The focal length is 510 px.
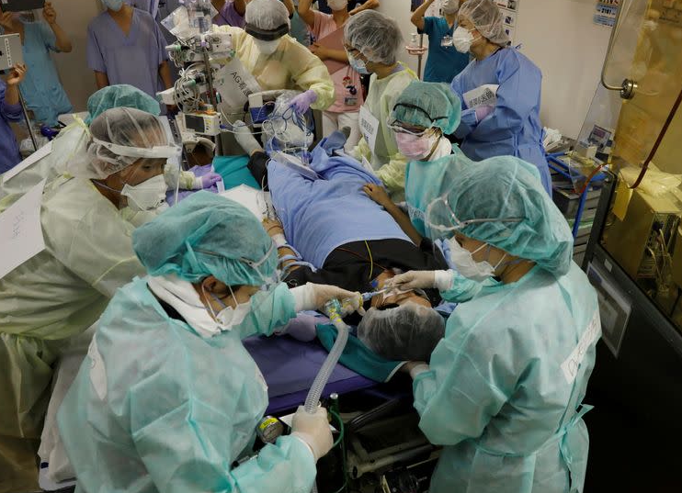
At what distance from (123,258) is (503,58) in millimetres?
2127

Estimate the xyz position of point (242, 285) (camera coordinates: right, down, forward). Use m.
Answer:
(-0.21, 0.09, 1.10)

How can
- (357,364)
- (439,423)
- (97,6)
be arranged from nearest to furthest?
(439,423) → (357,364) → (97,6)

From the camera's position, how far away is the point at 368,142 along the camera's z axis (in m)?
2.67

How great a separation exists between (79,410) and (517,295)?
96cm

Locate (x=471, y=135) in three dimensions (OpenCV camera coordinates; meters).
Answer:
(0.71, -0.60, 2.75)

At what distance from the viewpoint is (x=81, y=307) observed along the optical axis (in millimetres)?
1517

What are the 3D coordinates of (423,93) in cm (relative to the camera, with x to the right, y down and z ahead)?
(33, -62, 205)

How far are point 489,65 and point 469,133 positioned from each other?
36 cm

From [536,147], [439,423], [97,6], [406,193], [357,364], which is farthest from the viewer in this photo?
[97,6]

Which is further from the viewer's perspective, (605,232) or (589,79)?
(589,79)

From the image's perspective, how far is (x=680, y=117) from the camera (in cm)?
160

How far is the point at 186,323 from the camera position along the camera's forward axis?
101 cm

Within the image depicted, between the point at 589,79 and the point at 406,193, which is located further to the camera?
the point at 589,79

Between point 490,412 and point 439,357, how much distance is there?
161mm

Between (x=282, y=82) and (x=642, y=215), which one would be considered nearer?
(x=642, y=215)

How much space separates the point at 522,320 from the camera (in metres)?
1.05

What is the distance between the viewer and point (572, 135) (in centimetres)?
327

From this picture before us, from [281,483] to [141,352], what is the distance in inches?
14.9

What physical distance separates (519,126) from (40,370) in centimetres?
233

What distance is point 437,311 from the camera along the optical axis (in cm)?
155

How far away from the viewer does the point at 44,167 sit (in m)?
1.87

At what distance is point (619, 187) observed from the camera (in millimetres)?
1776
